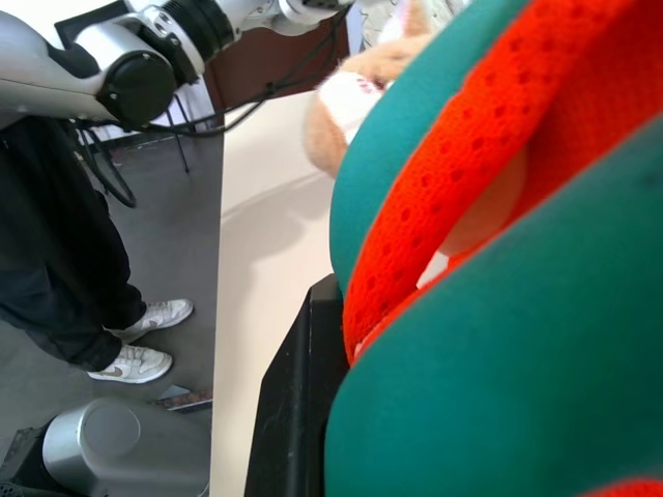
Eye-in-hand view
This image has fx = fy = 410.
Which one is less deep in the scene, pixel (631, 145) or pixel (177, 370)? Pretty sure it's pixel (631, 145).
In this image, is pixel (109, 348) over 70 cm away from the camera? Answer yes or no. Yes.
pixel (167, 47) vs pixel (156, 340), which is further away It's pixel (156, 340).
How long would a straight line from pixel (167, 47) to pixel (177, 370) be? About 86.0 cm.
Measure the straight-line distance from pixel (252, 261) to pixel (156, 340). 82.5 cm
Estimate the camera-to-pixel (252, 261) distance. Maybe 35.7 cm.
